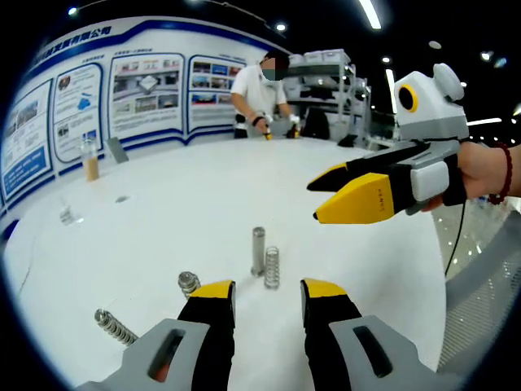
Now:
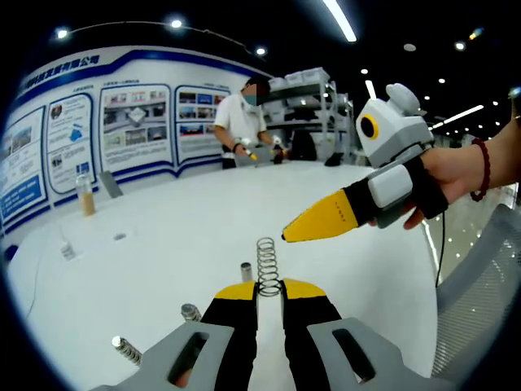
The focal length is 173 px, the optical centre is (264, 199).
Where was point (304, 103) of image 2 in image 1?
[321, 82]
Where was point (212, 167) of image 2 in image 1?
[223, 137]
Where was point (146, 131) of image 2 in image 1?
[157, 99]
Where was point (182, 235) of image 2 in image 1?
[188, 201]
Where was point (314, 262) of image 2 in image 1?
[326, 240]
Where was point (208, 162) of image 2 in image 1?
[219, 132]
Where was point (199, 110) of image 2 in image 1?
[212, 80]
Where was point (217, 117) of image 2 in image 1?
[234, 87]
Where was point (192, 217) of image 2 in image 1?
[199, 184]
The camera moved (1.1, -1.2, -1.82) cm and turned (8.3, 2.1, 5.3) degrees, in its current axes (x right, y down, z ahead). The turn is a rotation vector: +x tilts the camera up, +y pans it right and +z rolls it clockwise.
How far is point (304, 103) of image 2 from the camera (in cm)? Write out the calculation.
In image 1: (321, 82)
Lens distortion: too large to triangulate
Depth by eye ≈ 348.4 cm
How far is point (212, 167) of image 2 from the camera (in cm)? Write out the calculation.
In image 1: (223, 137)
Lens distortion: small
Corrected for the turn = (223, 137) rotated by (-8.3, -2.1, -5.3) degrees = (214, 168)
Shift in x = 214 - 212 = 2 px, too small to triangulate
Depth by eye ≈ 251.4 cm
